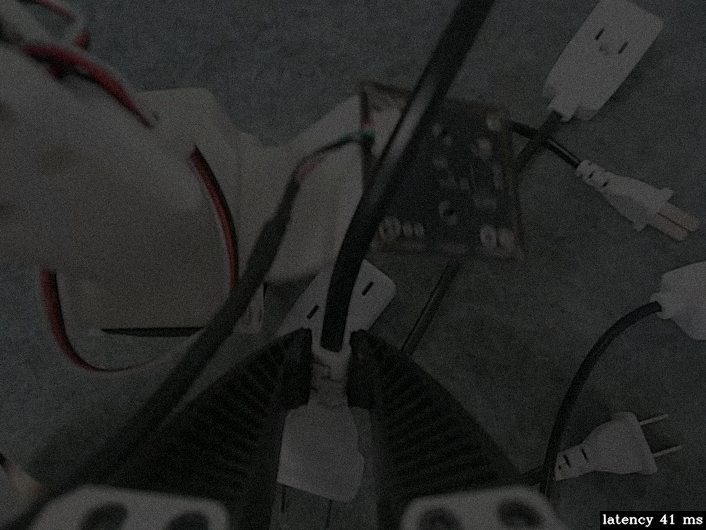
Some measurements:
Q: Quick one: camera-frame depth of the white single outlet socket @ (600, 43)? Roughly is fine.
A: 0.22 metres.
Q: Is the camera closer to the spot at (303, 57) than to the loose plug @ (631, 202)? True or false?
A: False
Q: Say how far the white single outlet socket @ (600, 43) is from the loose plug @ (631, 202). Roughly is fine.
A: Straight line: 0.07 metres.
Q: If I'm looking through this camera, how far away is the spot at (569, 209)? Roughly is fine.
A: Around 0.23 metres.
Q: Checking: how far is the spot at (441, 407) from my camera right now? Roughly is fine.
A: It's about 0.10 metres away.
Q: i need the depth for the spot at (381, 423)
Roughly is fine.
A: About 0.10 metres from the camera.
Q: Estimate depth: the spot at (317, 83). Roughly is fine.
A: Close to 0.25 metres.
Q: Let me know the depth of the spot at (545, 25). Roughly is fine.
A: That's 0.25 metres.
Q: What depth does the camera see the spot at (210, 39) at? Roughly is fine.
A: 0.26 metres, roughly.
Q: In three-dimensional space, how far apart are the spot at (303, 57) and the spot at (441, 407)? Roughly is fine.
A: roughly 0.21 metres
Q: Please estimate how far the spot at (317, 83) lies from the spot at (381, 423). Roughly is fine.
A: 0.20 metres
